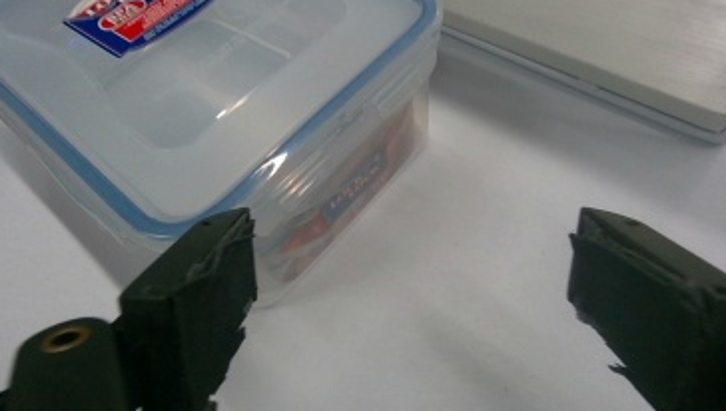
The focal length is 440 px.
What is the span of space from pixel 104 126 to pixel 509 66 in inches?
7.14

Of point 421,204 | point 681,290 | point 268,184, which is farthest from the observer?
point 421,204

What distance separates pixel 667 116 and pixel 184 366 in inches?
8.10

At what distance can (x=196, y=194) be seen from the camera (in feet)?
0.421

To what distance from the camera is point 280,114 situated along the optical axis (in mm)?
137

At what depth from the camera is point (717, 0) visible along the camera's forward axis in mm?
203

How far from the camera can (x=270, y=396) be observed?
0.152 m

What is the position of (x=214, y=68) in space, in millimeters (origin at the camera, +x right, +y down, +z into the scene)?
(-50, -46, 149)

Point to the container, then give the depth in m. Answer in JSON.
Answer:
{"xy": [194, 90], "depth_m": 0.146}

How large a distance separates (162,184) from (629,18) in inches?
8.61

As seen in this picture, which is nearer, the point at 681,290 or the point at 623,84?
the point at 681,290

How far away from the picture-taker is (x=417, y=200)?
0.607ft

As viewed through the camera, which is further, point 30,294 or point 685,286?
point 30,294

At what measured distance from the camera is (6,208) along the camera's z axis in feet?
0.711

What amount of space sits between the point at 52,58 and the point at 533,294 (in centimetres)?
19.5

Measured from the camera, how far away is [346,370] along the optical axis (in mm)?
152

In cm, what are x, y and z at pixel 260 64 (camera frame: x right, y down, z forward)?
(-3.5, -4.7, 14.8)

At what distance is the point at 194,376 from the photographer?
6.8cm
